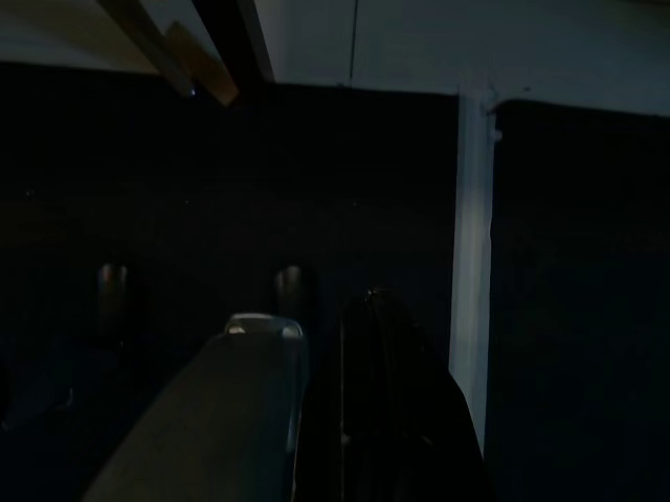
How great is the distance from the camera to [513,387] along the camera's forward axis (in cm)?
62.6

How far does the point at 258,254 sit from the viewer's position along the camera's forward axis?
2.011ft

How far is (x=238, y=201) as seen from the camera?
61.1cm

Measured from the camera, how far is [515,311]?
0.626m

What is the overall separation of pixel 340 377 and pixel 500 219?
2.012 feet

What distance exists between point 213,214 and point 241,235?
0.051 metres

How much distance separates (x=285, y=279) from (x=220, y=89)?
0.967ft

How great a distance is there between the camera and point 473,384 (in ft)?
2.044

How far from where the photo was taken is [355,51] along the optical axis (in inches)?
24.73

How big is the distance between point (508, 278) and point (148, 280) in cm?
53.8

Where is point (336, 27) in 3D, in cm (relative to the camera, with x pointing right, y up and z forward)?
(0.5, 32.7, 62.8)

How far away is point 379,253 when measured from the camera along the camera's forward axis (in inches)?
24.40

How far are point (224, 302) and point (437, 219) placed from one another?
1.117 ft

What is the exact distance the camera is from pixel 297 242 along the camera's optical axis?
2.017ft

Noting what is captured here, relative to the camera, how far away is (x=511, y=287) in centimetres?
62.6

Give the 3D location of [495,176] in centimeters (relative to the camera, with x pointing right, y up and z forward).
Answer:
(24.7, 10.1, 62.8)

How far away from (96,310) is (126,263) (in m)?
0.081

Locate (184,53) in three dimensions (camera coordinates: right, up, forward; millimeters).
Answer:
(-217, 276, 604)
